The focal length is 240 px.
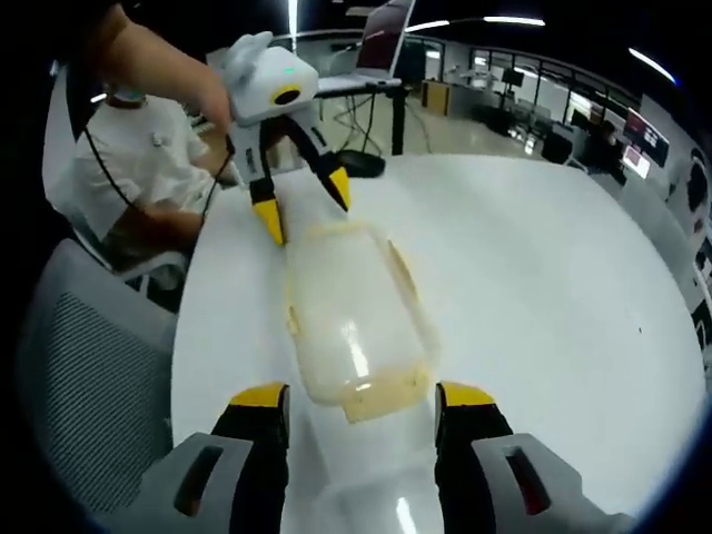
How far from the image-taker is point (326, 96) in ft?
1.209

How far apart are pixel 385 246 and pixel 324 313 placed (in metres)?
0.104

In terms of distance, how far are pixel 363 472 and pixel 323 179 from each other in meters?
0.280

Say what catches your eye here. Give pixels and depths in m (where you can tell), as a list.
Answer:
- container [356,323]: 0.202 m
- chair [89,367]
- yellow latch [384,395]: 0.161 m
- laptop [378,45]
- white shirt [145,167]

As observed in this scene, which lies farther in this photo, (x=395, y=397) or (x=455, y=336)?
(x=455, y=336)

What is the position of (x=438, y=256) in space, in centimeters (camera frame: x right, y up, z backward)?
(8.8, 2.1, -25.0)

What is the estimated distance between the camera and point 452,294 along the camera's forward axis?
0.218 m

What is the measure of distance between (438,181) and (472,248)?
0.533ft

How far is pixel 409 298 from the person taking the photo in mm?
217

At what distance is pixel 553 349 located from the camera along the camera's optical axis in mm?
169

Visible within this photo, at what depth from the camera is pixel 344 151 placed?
0.364 m

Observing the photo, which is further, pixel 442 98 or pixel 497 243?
pixel 442 98

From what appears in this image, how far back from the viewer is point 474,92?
305.7 cm

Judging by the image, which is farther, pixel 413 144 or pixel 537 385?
pixel 413 144

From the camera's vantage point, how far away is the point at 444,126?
10.039 ft

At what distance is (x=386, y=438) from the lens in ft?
0.459

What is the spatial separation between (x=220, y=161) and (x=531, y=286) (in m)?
0.900

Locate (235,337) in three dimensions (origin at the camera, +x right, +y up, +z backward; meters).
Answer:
(-0.115, -0.058, -0.193)
